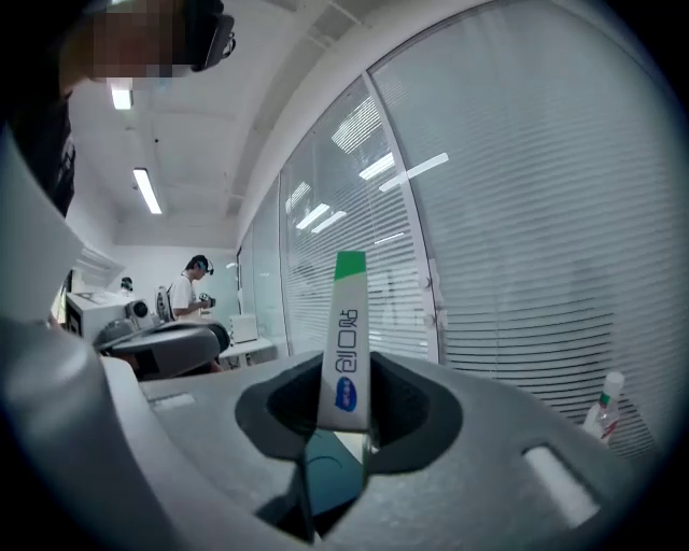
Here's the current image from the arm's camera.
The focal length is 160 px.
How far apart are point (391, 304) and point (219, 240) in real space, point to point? 174.2 inches
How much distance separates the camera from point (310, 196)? 37.2 inches
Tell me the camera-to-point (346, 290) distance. 4.2 inches
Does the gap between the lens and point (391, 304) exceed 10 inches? yes
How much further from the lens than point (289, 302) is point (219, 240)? 86.4 inches
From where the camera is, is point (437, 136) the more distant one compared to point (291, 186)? no
